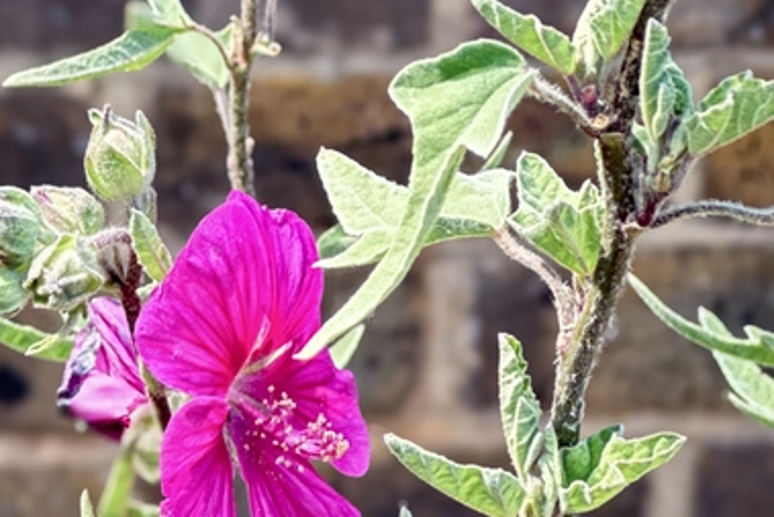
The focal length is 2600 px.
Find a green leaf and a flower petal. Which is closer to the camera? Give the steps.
Green leaf: at (442, 144), depth ≈ 43.5 cm
Flower petal: at (201, 497), depth ≈ 48.5 cm
Compare the depths: 43.5 < 48.5
Closer: green leaf
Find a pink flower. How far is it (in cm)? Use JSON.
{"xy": [250, 401], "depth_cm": 49.9}
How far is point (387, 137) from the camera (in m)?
0.93
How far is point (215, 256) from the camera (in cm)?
48.0
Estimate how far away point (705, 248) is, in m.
0.94
